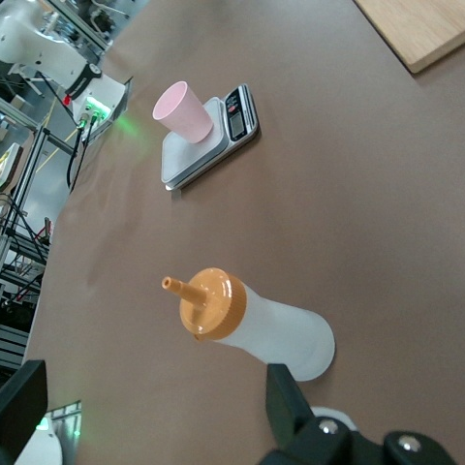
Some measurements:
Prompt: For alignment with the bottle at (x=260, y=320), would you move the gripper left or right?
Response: Right

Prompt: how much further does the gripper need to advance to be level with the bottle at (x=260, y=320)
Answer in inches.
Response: 4.7 inches

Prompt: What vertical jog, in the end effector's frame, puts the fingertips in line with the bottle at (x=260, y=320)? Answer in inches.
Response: Down: 0.8 inches

